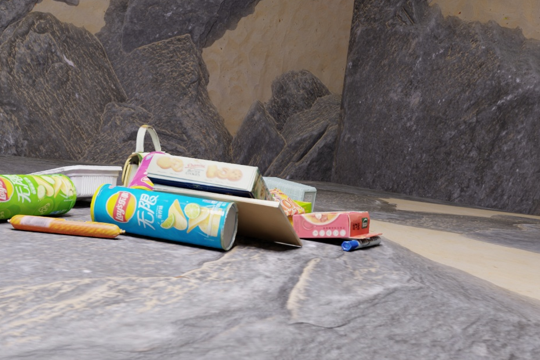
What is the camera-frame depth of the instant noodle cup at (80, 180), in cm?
107.1
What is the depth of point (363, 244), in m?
0.91
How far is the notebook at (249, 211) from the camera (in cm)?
84.3
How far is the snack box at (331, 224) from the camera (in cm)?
95.6
